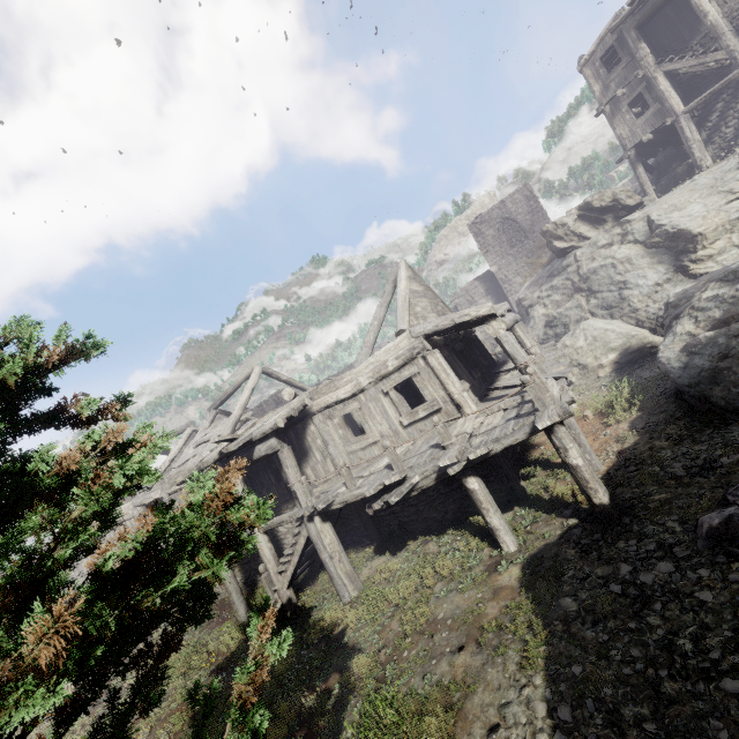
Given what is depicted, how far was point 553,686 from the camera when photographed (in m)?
5.06

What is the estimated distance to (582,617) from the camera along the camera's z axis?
579 centimetres

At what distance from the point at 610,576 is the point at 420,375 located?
6.41 m

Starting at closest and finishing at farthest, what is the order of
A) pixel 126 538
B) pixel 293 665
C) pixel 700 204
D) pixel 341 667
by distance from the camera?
pixel 126 538, pixel 341 667, pixel 293 665, pixel 700 204

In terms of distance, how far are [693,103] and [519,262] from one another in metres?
16.3

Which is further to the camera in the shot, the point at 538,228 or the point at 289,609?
the point at 538,228

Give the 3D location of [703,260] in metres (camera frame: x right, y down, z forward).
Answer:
(12.33, -4.03, 13.63)

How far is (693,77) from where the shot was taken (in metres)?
18.2

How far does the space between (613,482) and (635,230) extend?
12.7 m

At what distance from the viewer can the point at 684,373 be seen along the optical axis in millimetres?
9383

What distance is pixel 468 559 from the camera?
8.96 m

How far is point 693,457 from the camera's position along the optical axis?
7758 mm

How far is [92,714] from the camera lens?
1273cm

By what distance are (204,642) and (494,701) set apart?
11.9 m

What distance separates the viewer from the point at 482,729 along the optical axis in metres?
5.07

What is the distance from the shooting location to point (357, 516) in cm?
1252

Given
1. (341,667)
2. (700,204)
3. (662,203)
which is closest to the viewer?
(341,667)

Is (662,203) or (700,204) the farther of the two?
(662,203)

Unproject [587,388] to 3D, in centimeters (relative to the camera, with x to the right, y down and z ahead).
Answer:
(908, 79, 1541)

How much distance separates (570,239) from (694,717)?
19.4m

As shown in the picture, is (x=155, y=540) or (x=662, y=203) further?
(x=662, y=203)

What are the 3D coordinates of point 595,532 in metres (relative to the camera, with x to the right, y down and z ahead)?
(4.42, 3.20, 7.24)

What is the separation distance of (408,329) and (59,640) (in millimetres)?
10282
